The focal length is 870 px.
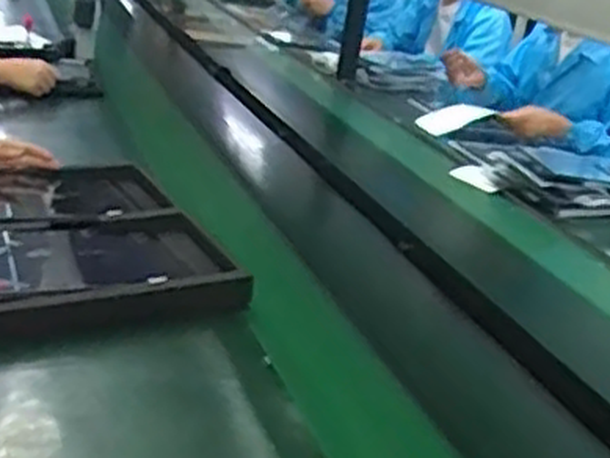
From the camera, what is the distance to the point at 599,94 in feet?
6.502

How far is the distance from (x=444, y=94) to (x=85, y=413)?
1752 mm

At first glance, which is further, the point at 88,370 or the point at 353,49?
the point at 353,49

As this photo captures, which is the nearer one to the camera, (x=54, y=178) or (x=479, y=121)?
(x=54, y=178)

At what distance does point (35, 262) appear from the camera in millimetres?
989

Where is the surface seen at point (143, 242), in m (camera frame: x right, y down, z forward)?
(-0.200, 0.017, 1.082)

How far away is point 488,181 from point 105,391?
3.290ft

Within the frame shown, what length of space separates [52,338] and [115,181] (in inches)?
16.80

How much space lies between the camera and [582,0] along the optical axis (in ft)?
1.470

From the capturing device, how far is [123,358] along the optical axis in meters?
0.873

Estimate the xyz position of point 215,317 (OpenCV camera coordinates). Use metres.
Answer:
(-0.097, 0.096, 0.944)

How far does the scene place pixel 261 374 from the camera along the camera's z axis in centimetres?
85.5

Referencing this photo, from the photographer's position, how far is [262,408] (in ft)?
2.581

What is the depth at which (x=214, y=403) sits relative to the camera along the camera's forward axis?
79.3 centimetres

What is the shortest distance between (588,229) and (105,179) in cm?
83.0

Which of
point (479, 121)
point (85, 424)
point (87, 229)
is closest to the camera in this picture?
point (85, 424)

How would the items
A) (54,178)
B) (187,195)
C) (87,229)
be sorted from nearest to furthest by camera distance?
(87,229) < (54,178) < (187,195)

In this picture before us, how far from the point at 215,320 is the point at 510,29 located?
1958 mm

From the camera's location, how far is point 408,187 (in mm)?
2455

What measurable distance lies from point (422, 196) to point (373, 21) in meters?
0.765

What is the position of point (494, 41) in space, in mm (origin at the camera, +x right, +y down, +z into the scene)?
(571, -564, 2621)

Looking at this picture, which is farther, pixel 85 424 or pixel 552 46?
pixel 552 46

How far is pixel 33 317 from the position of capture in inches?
35.45
